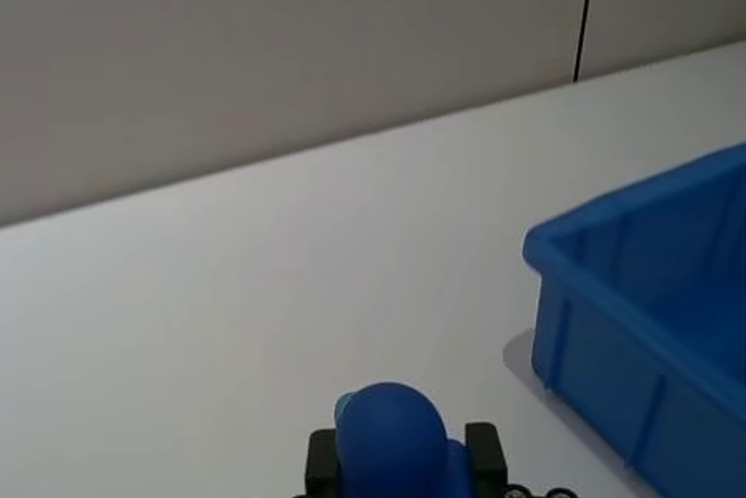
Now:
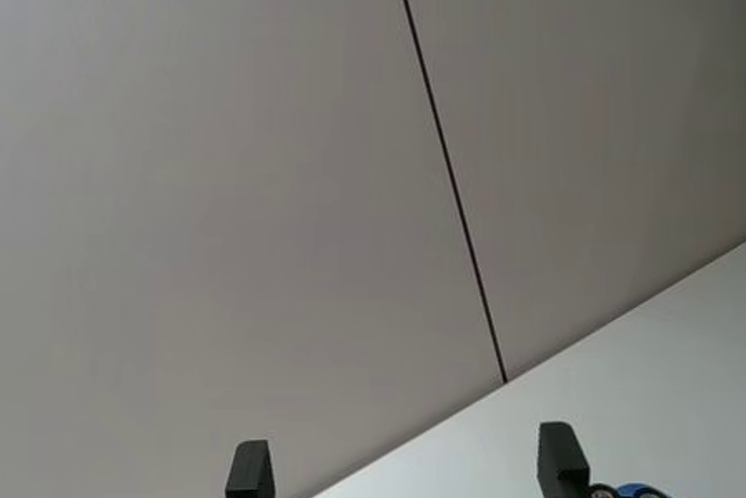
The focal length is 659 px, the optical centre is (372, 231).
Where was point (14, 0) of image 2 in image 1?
out of view
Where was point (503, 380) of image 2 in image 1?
[574, 78]
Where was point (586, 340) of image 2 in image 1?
[666, 61]
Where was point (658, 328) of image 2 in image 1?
[743, 67]
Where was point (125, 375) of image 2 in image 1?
out of view
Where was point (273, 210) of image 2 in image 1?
out of view
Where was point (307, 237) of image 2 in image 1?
out of view
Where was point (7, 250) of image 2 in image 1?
out of view
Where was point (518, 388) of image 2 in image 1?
[591, 87]
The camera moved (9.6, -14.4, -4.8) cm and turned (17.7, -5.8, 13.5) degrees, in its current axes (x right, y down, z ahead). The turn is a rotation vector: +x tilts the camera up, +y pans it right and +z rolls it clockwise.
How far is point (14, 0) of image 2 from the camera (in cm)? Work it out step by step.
Match in image 1: out of view, so can't triangulate
Estimated depth: about 40.3 cm
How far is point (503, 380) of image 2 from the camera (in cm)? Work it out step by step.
Match in image 1: (574, 78)
Lens distortion: small
Without the rotation = (574, 78) rotated by (-17.7, 5.8, -13.5) degrees = (623, 230)
Shift in y = 230 - 380 = -150 px
Pixels from centre = 230 - 231 = -1 px
Depth = (focal length * move down - pixels from centre * move ahead) / shift = (659 * (-14.4) - (-1) * (-4.8)) / (-150) = (-9489.6 - 4.8) / (-150) = -9494.4 / (-150) = 63.3 cm
